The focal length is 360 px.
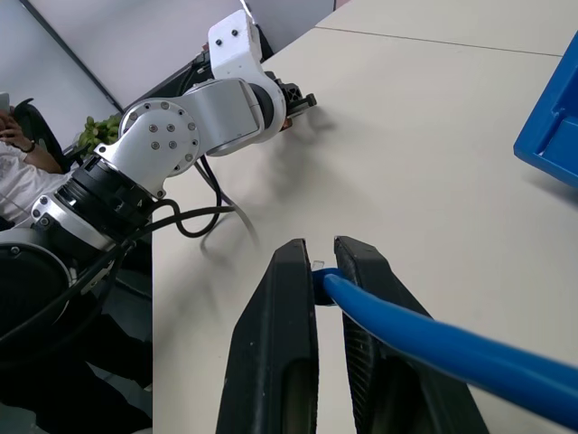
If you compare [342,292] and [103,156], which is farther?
[103,156]

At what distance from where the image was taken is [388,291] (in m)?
0.070

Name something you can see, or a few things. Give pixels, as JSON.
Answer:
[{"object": "blue cable", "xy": [424, 339]}]

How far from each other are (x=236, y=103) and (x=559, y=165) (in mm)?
215

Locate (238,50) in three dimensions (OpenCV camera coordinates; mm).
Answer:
(-40, -147, 308)

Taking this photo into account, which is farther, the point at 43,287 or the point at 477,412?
the point at 43,287

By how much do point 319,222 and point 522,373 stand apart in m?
0.249

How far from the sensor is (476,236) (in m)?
0.216

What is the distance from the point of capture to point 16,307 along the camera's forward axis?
222 millimetres

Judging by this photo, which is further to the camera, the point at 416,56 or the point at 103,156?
the point at 416,56

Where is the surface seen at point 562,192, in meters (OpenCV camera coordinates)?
(0.165, -0.016, 0.209)

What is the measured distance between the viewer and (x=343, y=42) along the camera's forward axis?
1.795 feet

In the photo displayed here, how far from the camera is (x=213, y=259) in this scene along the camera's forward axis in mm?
324

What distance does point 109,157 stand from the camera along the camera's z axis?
24.9cm

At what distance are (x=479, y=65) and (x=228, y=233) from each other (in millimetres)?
286

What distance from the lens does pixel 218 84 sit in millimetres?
269

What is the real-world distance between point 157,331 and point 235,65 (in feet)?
0.771

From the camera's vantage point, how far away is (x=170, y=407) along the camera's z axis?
0.235 meters
